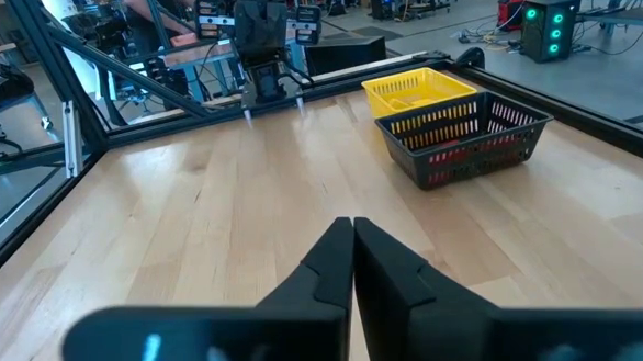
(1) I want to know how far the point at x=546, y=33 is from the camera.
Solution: 308.1cm
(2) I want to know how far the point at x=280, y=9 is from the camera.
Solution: 50.5cm
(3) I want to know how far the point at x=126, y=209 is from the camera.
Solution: 46.8cm
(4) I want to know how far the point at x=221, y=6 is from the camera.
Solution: 50.5cm
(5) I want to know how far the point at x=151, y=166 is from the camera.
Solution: 58.5cm
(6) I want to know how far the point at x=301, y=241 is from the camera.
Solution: 34.6cm
